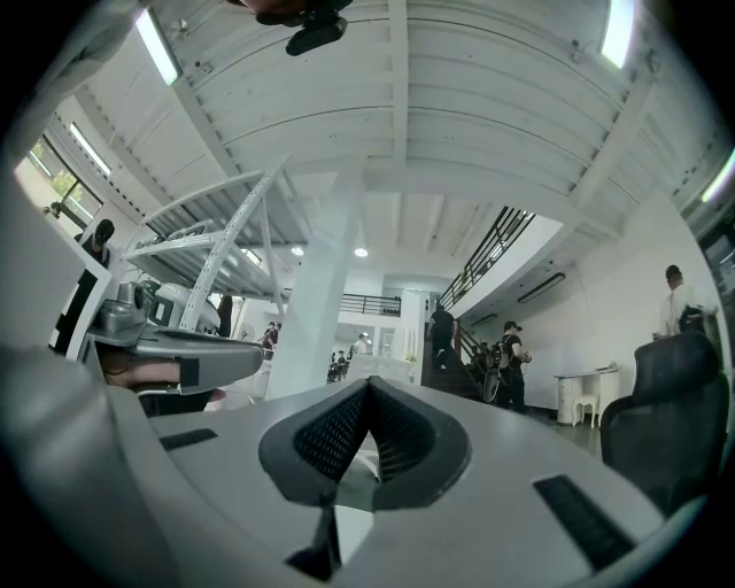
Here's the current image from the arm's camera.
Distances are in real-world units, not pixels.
Input: how far is it the point at column 464, row 393 to the point at column 498, row 310
Roughly is fine.
Output: 2.6 meters
Input: Which of the point at column 431, row 163 and the point at column 464, row 393 is at the front, depth-wise?
Output: The point at column 431, row 163
Input: The point at column 347, row 173 or the point at column 263, row 213: which one is nearer the camera?
Output: The point at column 263, row 213
